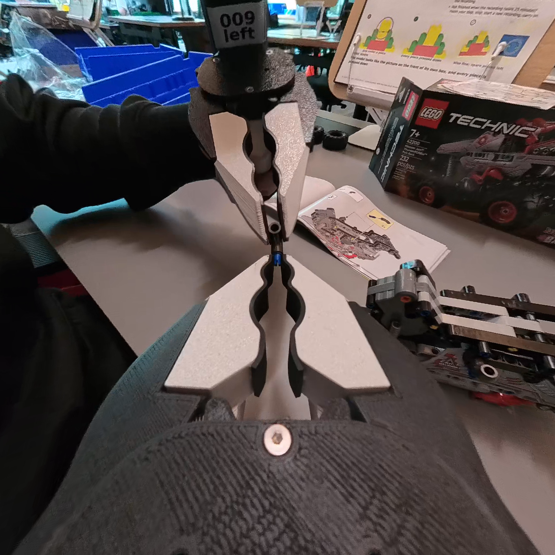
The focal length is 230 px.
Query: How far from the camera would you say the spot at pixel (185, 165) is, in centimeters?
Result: 26.5cm.
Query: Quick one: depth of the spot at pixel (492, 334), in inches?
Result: 5.9in.
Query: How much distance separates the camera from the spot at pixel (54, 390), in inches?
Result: 6.7in.
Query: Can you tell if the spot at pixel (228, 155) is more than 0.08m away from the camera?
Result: Yes.
